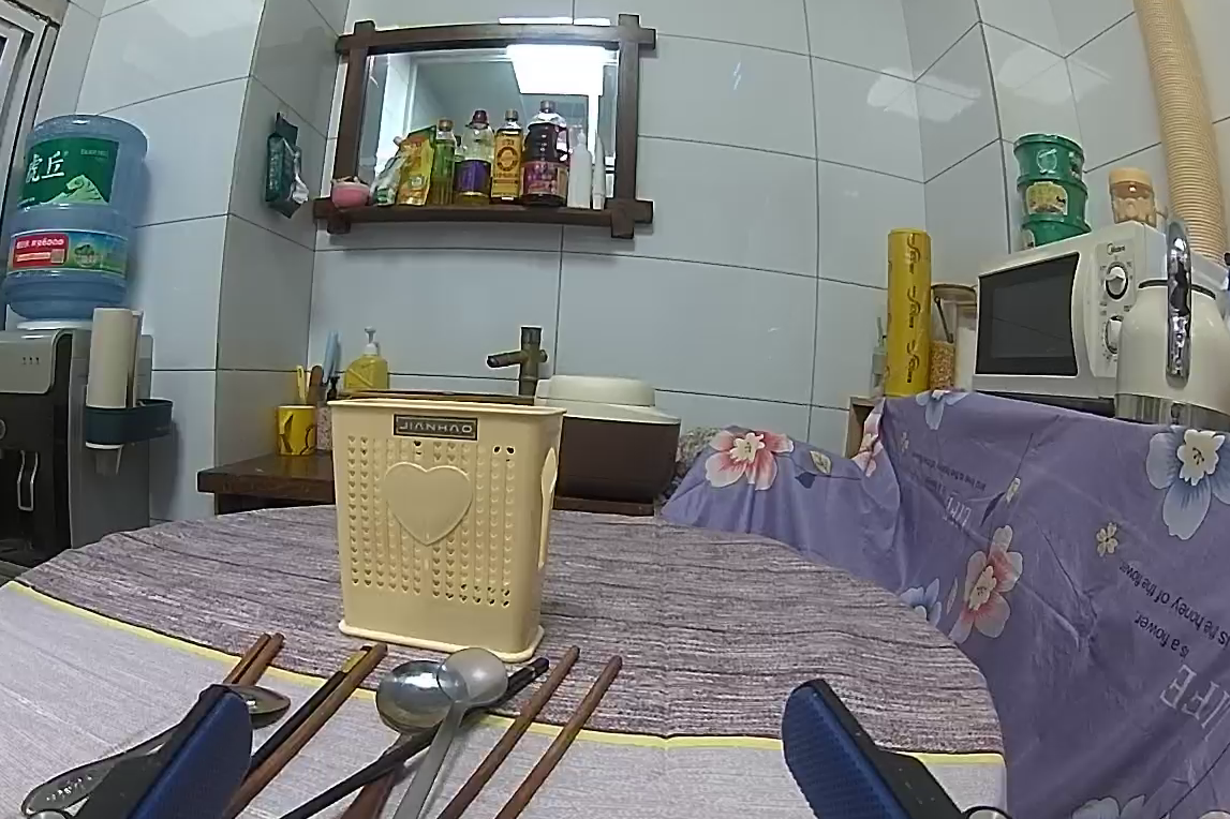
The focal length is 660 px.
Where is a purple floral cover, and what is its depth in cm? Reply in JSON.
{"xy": [1036, 545], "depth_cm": 61.5}
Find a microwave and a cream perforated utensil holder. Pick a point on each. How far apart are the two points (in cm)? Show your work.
Microwave: pixel (1048, 302), depth ≈ 73.3 cm
Cream perforated utensil holder: pixel (446, 487), depth ≈ 39.2 cm
Difference in the image plane ≈ 90.2 cm
Depth difference = 73.3 − 39.2 = 34.1 cm
Straight-line distance = √(difference in the image plane² + depth difference²) = √(90.2² + 34.1²) = 96.4 cm
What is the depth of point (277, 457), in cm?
130.0
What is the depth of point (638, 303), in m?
1.413
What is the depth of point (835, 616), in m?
0.485
